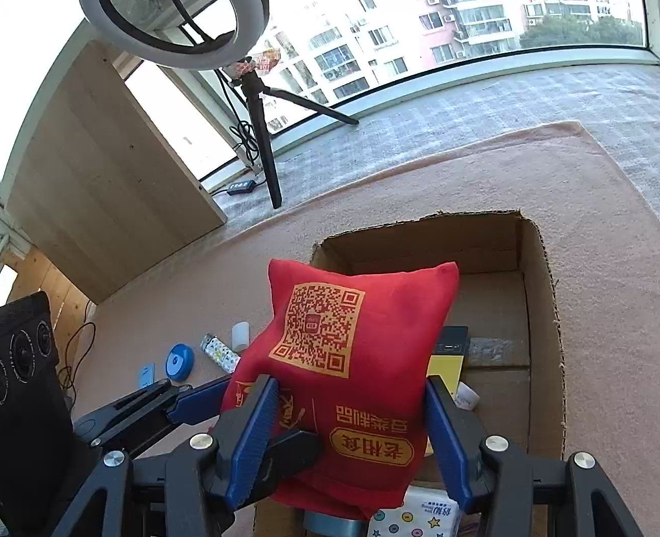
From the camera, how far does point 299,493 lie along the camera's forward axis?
0.367ft

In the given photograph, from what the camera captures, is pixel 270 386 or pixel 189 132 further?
pixel 189 132

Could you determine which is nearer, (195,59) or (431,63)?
(195,59)

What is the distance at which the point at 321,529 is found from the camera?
151 millimetres

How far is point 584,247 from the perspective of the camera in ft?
0.659

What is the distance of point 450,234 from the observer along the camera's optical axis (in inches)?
8.53

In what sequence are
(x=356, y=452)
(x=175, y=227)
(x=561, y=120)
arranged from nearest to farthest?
(x=356, y=452) < (x=561, y=120) < (x=175, y=227)

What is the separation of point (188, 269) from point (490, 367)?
18.23 inches

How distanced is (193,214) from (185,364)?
26.0 centimetres

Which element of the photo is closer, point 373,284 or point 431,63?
point 373,284

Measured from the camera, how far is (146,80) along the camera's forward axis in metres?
0.424

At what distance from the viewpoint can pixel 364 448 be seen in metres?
0.103

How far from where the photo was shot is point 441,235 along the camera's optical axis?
0.220m

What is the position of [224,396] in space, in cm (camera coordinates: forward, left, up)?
(13.5, 5.1, -6.0)

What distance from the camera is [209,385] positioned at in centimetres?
14.8

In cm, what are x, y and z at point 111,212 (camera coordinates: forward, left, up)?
(48.8, 42.0, 11.9)

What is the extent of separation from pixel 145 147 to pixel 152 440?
43.8cm

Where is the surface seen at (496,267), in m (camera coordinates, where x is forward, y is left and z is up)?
(0.224, -0.132, 0.003)

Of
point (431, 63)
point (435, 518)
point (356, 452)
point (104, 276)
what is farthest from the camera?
point (104, 276)

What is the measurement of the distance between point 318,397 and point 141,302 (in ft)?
1.831

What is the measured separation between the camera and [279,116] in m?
0.526

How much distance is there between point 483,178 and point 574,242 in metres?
0.122

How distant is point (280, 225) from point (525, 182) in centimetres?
30.2
